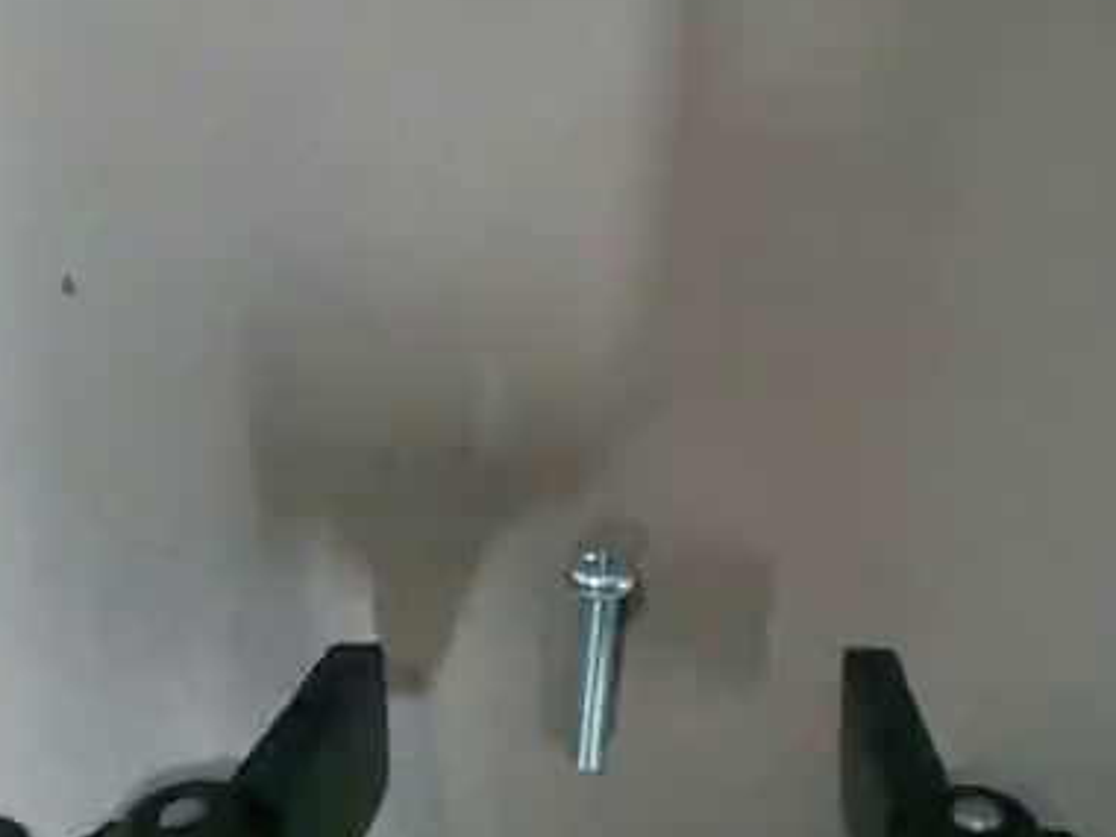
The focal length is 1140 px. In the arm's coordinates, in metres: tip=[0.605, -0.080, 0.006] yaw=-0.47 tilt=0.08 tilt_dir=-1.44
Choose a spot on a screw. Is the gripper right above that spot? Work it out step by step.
Screw: pixel (597, 659)
Spot straight below the gripper: (618, 666)
Error right in the image ≈ -0.003 m
Error up in the image ≈ 0.001 m
Image right, in the arm's axes = (cos(yaw), sin(yaw)) = (cos(-0.47), sin(-0.47)) = (0.892, -0.453)
Image up, in the arm's axes = (-sin(yaw), cos(yaw)) = (0.453, 0.892)
Move = error right · image right + error up · image up = -0.003 · (0.892, -0.453) + 0.001 · (0.453, 0.892) = (-0.002, 0.002) m
Target = tip + move = (0.605, -0.080) + (-0.002, 0.002) = (0.603, -0.078) m
Length of the move = √((-0.002)² + 0.002²) = 0.003 m
Lined up (within 0.02 m)? 0.003 < 0.02, so yes
